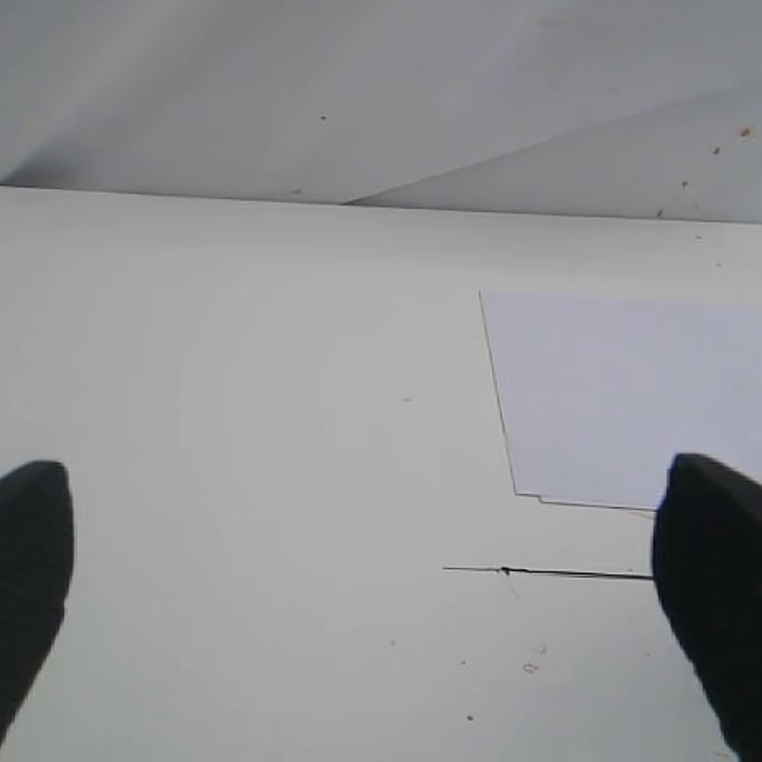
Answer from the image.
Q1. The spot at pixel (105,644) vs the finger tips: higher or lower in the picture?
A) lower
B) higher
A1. A

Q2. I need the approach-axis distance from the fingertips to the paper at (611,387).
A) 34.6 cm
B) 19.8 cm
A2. A

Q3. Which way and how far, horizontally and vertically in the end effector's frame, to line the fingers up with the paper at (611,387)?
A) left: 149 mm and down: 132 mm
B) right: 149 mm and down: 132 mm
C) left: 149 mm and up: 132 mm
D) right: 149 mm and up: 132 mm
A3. B

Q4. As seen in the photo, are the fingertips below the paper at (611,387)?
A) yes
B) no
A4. A

